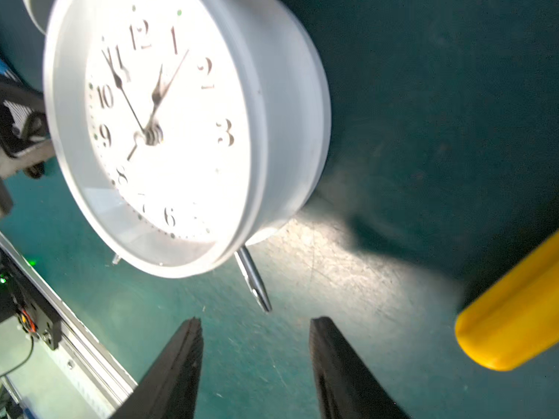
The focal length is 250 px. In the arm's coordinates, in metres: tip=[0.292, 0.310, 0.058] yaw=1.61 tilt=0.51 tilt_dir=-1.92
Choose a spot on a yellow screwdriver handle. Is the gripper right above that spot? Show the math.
Yellow screwdriver handle: at (529, 304)
Where the gripper would land: (292, 273)
Gap right in the image ≈ 0.084 m
Gap up in the image ≈ 0.021 m, ignoring height (the point only appears below the landing spot because of the viewpoint)
Image right, in the arm's axes = (cos(yaw), sin(yaw)) = (cos(1.61), sin(1.61)) = (-0.039, 0.999)
Image up, in the arm's axes = (-sin(yaw), cos(yaw)) = (-0.999, -0.039)
Move = gap right × image right + gap up × image up = 0.084 × (-0.039, 0.999) + 0.021 × (-0.999, -0.039) = (-0.024, 0.083) m
New position = tip + move = (0.292, 0.310) + (-0.024, 0.083) = (0.268, 0.393) m
Length of the move = √((-0.024)² + 0.083²) = 0.086 m
Lined up (within 0.02 m)? 0.086 ≥ 0.02, so no
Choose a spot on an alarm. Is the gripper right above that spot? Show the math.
Alarm: at (172, 131)
Where the gripper would land: (292, 273)
Gap right in the image ≈ -0.032 m
Gap up in the image ≈ 0.070 m
Image right, in the arm's axes = (cos(yaw), sin(yaw)) = (cos(1.61), sin(1.61)) = (-0.039, 0.999)
Image up, in the arm's axes = (-sin(yaw), cos(yaw)) = (-0.999, -0.039)
Move = gap right × image right + gap up × image up = -0.032 × (-0.039, 0.999) + 0.070 × (-0.999, -0.039) = (-0.069, -0.035) m
New position = tip + move = (0.292, 0.310) + (-0.069, -0.035) = (0.223, 0.275) m
Length of the move = √((-0.069)² + (-0.035)²) = 0.077 m
Lined up (within 0.02 m)? 0.077 ≥ 0.02, so no
